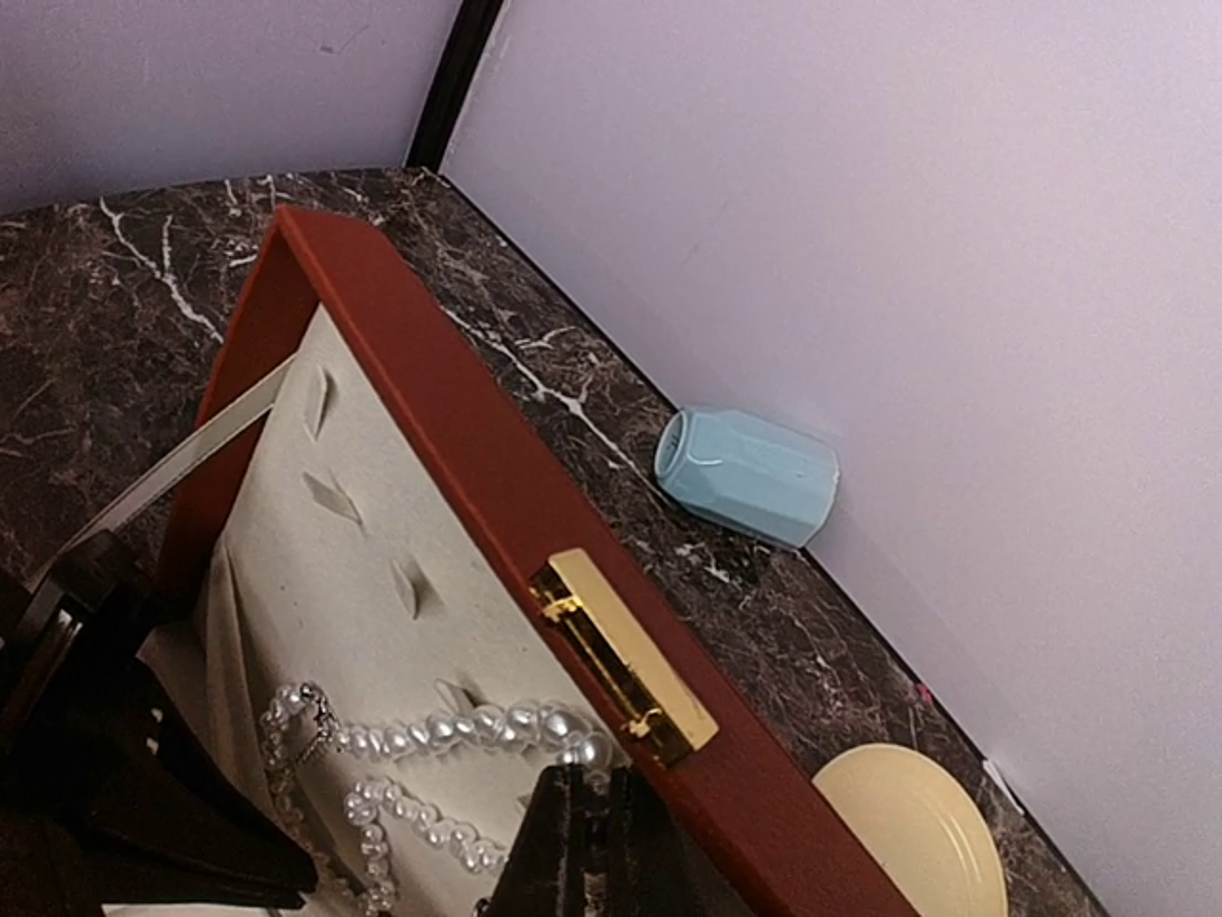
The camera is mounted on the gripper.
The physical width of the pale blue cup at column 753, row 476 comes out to 75 mm.
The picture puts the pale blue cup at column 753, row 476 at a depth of 413 mm.
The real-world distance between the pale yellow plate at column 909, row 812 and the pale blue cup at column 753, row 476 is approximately 246 mm.
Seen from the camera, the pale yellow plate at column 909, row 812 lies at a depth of 342 mm.
